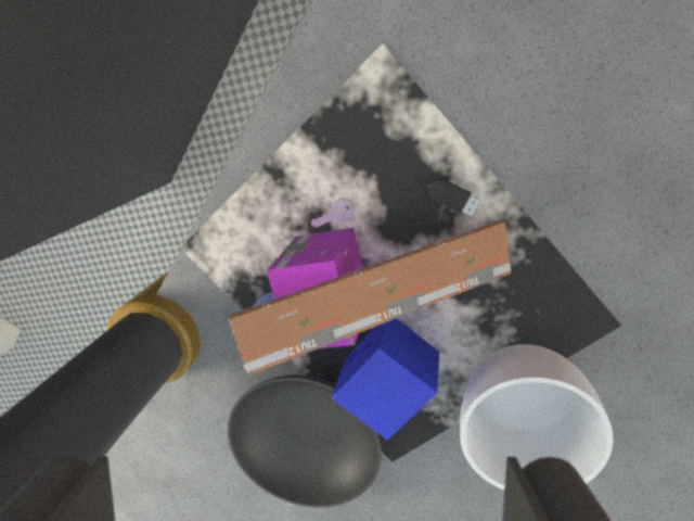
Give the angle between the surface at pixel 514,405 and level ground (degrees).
0°
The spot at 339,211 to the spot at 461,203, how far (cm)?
10.0cm
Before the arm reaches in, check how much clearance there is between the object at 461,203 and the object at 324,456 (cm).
18.6cm
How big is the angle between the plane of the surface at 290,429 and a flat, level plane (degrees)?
0°
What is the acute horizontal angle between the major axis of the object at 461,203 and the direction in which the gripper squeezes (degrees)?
24°
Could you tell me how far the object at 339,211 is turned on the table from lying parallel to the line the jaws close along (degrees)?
37°
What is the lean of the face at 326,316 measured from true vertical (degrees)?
56°
